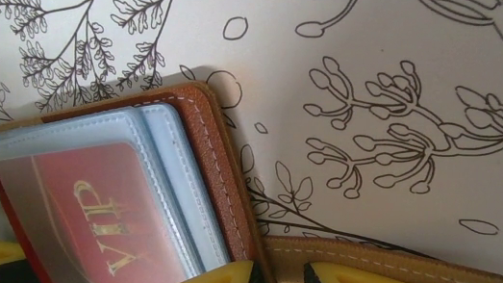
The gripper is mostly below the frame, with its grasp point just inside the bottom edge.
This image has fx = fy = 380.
**how much further forward from fingertips to the red VIP card
Give it in inches.**
0.4 inches.

**Is the red VIP card leftward or rightward of the gripper?**
Left.

**Vertical offset of the red VIP card w.r.t. gripper axis, gripper frame. Give it in inches.**
Up 0.2 inches.

